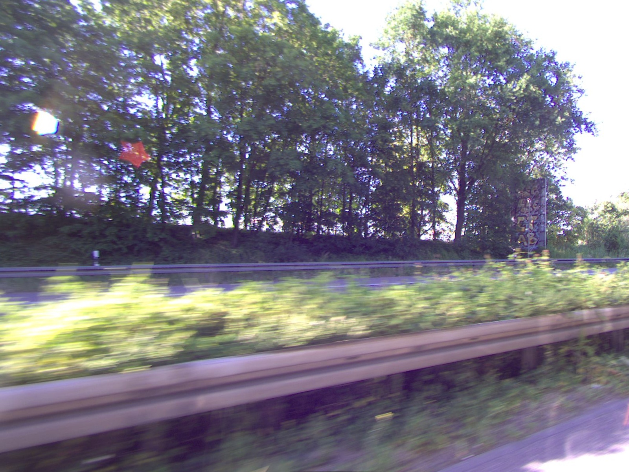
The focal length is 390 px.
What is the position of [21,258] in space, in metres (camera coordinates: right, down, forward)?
(-11.74, 0.86, 16.25)

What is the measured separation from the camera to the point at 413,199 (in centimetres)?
2374

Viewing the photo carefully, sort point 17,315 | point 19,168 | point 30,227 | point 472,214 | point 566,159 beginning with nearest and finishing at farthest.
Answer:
1. point 17,315
2. point 19,168
3. point 30,227
4. point 472,214
5. point 566,159

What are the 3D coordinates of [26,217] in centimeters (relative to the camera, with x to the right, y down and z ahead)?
(-1169, -73, 1647)

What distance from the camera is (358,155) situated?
19937mm

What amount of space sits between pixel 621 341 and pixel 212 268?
13745 mm

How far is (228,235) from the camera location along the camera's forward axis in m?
21.6

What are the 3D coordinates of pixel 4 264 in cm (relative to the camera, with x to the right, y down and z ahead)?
(-1202, 107, 1577)

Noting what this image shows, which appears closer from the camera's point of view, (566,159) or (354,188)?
(354,188)

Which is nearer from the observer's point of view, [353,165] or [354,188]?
[354,188]

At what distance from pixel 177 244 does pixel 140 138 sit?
589 cm

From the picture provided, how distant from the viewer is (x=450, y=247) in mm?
27383

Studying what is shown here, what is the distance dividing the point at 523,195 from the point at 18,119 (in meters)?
31.2

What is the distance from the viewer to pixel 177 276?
15.3 metres

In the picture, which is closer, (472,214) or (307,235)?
(307,235)

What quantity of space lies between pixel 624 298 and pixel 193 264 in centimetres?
1423

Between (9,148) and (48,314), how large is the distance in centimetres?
1086

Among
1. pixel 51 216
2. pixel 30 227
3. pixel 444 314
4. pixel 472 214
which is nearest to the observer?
pixel 444 314

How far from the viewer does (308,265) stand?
1819cm

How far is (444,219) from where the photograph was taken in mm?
35235

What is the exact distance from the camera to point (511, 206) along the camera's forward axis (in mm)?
30720

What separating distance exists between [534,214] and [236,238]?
2286 cm

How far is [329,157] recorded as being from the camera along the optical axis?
18046mm
